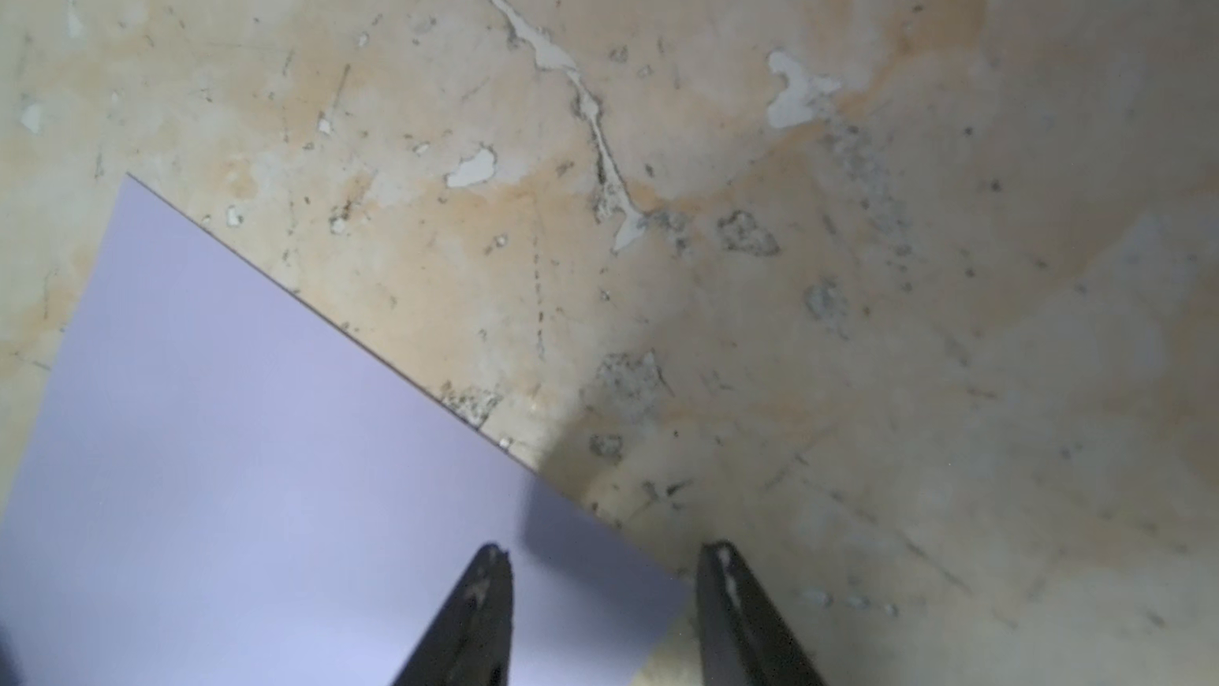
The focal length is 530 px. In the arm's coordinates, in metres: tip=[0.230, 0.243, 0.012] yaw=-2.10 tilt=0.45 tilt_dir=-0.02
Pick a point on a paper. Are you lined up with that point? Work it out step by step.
Paper: pixel (261, 466)
Where the gripper would land: (600, 551)
Error right in the picture ≈ -0.077 m
Error up in the picture ≈ 0.008 m
Picture right, in the arm's axes = (cos(yaw), sin(yaw)) = (cos(-2.10), sin(-2.10)) = (-0.505, -0.863)
Picture up, in the arm's axes = (-sin(yaw), cos(yaw)) = (0.863, -0.505)
Move = error right × picture right + error up × picture up = -0.077 × (-0.505, -0.863) + 0.008 × (0.863, -0.505) = (0.046, 0.062) m
Goal = tip + move = (0.230, 0.243) + (0.046, 0.062) = (0.276, 0.305) m
Distance to move = √(0.046² + 0.062²) = 0.077 m
Lined up (within 0.02 m)? 0.077 ≥ 0.02, so no
